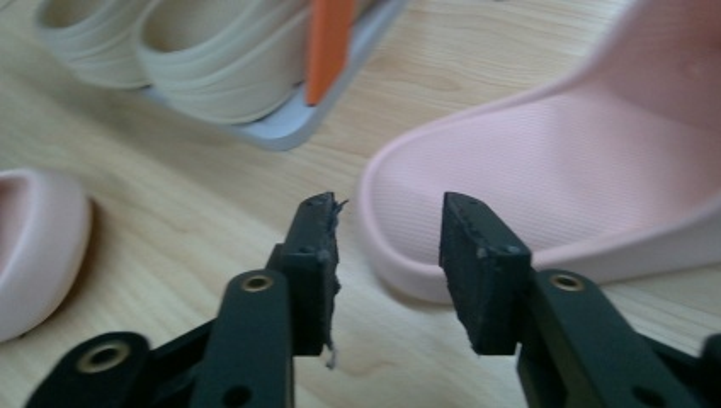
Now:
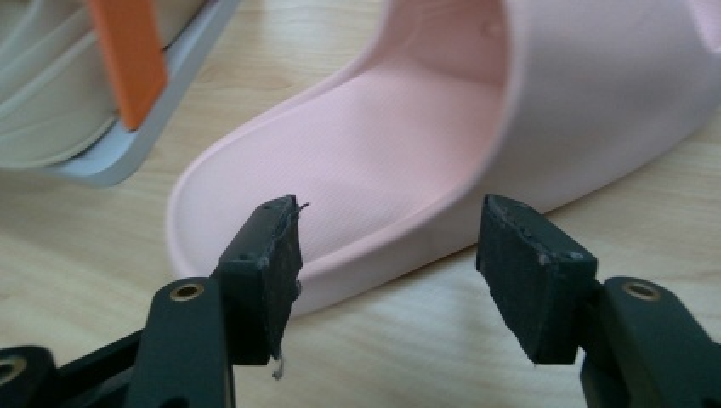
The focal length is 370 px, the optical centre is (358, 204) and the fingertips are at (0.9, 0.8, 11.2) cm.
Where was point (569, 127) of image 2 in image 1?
out of view
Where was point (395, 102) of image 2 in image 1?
[593, 126]
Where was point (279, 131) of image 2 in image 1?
[475, 133]
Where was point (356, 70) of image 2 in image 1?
[554, 90]
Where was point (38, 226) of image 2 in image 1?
[214, 175]
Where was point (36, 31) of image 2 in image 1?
[265, 8]
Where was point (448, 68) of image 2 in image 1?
[644, 102]
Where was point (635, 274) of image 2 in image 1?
out of view
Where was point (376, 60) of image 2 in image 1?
[576, 84]
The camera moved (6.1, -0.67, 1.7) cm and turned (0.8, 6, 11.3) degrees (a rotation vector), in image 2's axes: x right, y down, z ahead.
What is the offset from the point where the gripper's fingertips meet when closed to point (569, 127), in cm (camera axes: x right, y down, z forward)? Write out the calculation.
In image 1: out of view, so can't triangulate
Estimated depth ≈ 11.6 cm
Right of the camera = (x - centre x) × depth / focal length = (569 - 358) × 11.6 / 370 = 6.6 cm
Down from the camera = (y - centre y) × depth / focal length = (127 - 204) × 11.6 / 370 = -2.4 cm
Offset = (right, down, depth) - fingertips = (6.6, -2.4, 11.6) - (0.9, 0.8, 11.2) = (5.7, -3.2, 0.4) cm
Is that point where the fingertips would close? no
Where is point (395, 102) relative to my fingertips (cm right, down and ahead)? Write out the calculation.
In image 1: (593, 126)
Lens distortion: small
Corrected for the turn = (593, 126) rotated by (-0.8, -6, -11.3) degrees = (524, 97)
Disparity in x = 524 - 395 = 129 px
Pixels from centre = 524 - 358 = 166 px
Depth = (focal length × move right - pixels from centre × move ahead) / disparity = (370 × 6.1 - 166 × 1.7) / 129 = (2257 - 282.2) / 129 = 1974.8 / 129 = 15.3 cm
Right of the camera = (x - centre x) × depth / focal length = (395 - 358) × 15.3 / 370 = 1.5 cm
Down from the camera = (y - centre y) × depth / focal length = (102 - 204) × 15.3 / 370 = -4.2 cm
Offset = (right, down, depth) - fingertips = (1.5, -4.2, 15.3) - (0.9, 0.8, 11.2) = (0.6, -5.0, 4.1) cm
Is that point where the fingertips would close? no
